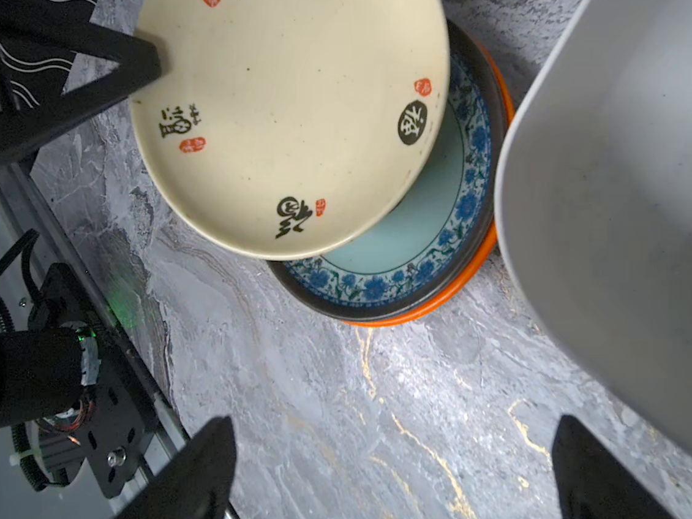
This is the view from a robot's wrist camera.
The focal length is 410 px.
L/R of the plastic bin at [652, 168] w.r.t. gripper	right
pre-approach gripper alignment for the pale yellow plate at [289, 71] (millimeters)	left by 46 / up by 52
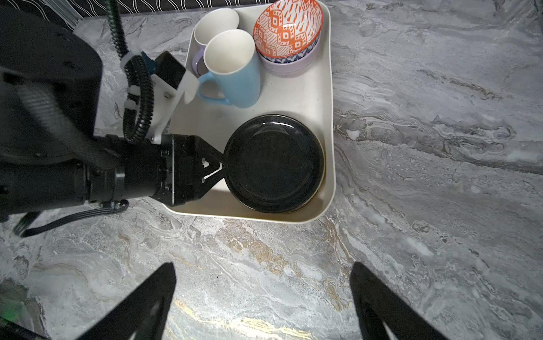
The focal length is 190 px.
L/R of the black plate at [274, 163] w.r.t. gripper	right
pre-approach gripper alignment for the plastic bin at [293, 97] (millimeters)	right by 66 / up by 31
